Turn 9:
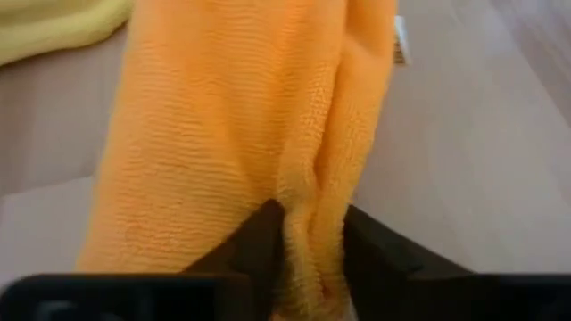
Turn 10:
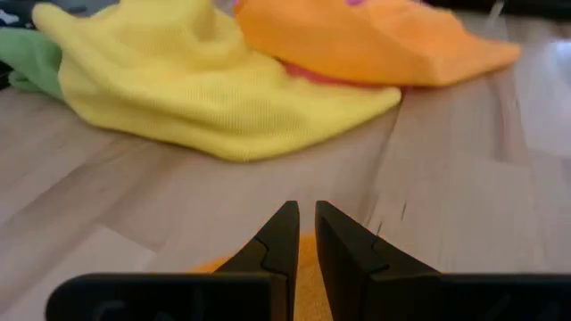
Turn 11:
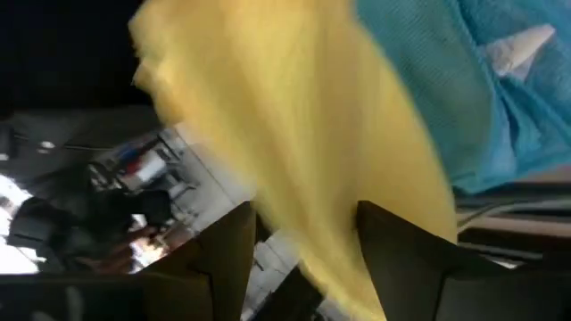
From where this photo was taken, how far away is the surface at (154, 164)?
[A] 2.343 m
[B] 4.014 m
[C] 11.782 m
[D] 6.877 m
B
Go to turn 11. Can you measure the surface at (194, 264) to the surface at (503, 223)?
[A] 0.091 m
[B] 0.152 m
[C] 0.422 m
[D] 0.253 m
D
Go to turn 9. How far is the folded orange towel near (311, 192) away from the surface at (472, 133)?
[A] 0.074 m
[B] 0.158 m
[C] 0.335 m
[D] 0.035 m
A
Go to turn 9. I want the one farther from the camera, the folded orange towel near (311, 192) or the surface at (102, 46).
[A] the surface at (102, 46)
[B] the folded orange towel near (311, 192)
A
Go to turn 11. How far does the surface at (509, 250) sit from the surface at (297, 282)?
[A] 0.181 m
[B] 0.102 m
A
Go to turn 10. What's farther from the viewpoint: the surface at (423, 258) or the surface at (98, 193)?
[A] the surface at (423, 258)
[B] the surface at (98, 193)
B
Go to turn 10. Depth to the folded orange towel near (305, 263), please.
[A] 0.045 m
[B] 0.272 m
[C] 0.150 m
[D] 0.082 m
C
